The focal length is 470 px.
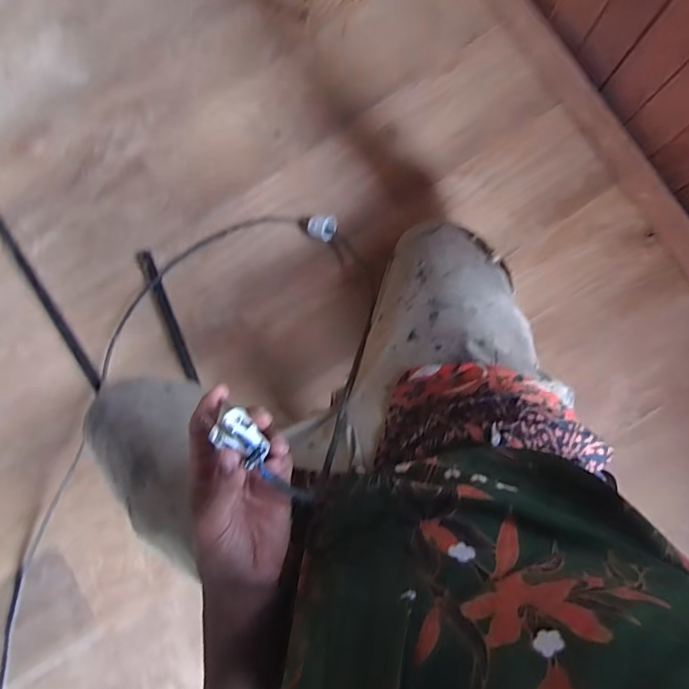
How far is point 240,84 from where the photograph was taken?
0.845 meters

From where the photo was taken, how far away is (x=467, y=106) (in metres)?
0.796

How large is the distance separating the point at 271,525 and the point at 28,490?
0.664 metres

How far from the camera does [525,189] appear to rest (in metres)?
0.786

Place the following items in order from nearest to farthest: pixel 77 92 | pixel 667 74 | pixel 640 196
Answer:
pixel 667 74 < pixel 640 196 < pixel 77 92

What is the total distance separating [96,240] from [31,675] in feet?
2.466

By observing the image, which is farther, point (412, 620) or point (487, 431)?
point (487, 431)

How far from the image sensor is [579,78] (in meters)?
0.733

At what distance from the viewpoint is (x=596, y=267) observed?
756mm

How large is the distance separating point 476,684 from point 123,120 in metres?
0.962

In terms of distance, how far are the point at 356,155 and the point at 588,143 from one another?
0.384 meters

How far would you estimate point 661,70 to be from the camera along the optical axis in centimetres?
63.0

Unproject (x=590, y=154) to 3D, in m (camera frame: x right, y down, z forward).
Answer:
(0.408, -0.315, 0.785)

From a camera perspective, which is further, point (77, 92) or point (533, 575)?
point (77, 92)

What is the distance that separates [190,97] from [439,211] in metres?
0.495

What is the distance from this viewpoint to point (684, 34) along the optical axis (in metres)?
0.575

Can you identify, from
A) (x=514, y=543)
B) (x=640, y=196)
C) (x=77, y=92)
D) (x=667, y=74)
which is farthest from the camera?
(x=77, y=92)

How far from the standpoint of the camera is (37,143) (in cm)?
85.9

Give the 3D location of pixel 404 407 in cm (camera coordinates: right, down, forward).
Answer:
(6.4, 6.8, 50.9)

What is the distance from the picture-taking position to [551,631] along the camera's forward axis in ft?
0.757

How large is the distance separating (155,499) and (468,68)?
2.622ft

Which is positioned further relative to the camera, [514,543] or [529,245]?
[529,245]

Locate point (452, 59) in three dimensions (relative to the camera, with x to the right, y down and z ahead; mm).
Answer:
(182, -479, 796)
